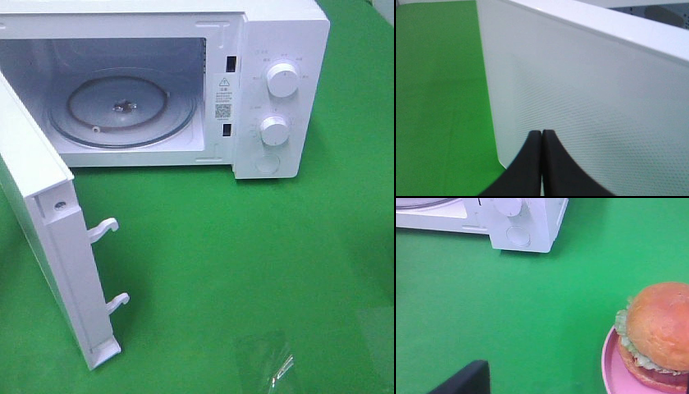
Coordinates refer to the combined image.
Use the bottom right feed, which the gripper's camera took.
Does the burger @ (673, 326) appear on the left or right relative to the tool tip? right
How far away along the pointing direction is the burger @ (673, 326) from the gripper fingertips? around 7.1 inches
